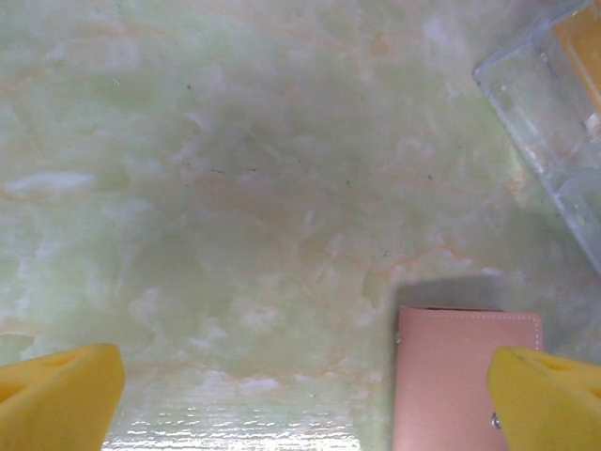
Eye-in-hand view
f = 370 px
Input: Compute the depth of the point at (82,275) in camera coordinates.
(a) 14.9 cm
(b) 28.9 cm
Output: a
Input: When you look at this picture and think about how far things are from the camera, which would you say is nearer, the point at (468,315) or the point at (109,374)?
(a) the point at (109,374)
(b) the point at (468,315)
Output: a
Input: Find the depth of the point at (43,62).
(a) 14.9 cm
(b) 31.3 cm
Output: a
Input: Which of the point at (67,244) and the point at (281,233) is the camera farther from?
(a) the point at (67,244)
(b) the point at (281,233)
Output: b
